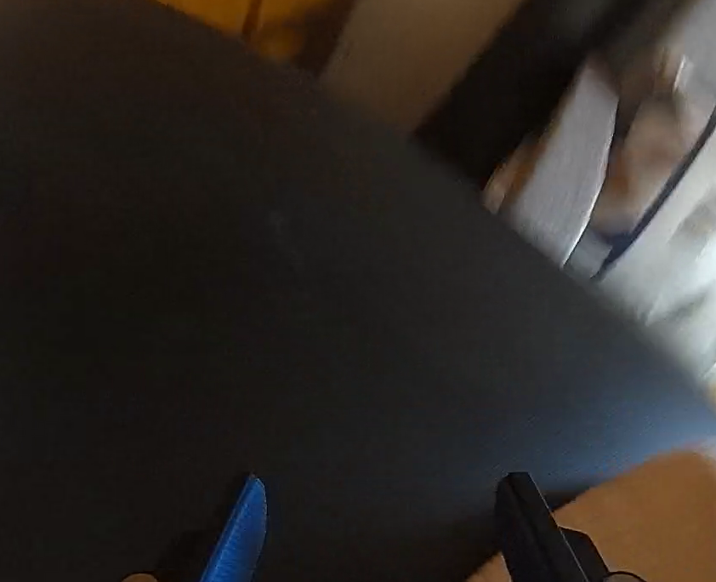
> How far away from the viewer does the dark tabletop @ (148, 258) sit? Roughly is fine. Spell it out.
twenty centimetres
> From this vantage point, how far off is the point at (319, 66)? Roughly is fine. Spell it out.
one hundred nine centimetres
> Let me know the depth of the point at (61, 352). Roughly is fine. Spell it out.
sixteen centimetres
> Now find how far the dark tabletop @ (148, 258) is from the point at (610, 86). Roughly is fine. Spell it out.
seventy centimetres
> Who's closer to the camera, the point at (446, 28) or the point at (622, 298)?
the point at (622, 298)
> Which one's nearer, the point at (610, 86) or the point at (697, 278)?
the point at (697, 278)
